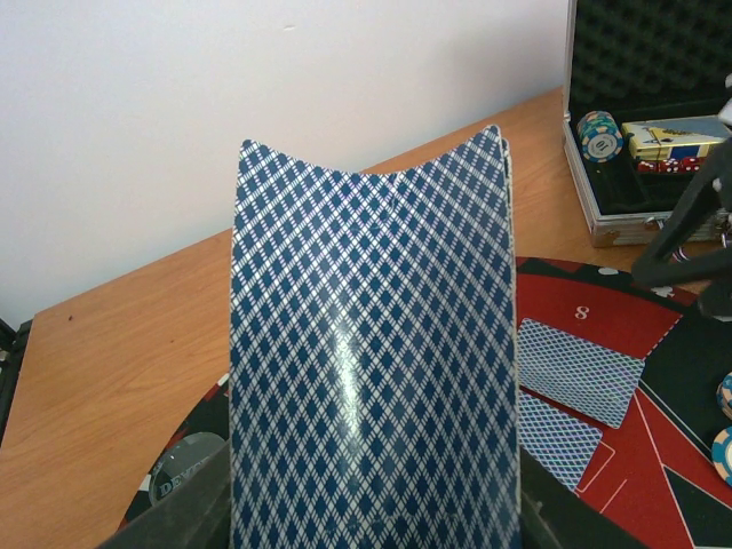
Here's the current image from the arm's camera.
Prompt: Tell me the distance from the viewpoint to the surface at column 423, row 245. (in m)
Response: 0.077m

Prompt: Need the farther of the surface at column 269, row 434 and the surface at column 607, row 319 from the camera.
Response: the surface at column 607, row 319

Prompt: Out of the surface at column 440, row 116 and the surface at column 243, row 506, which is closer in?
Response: the surface at column 243, row 506

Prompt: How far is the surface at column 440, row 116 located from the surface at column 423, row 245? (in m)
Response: 0.618m

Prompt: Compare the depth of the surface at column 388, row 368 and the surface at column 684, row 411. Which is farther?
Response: the surface at column 684, row 411

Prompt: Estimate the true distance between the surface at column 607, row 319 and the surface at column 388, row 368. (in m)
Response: 0.325m

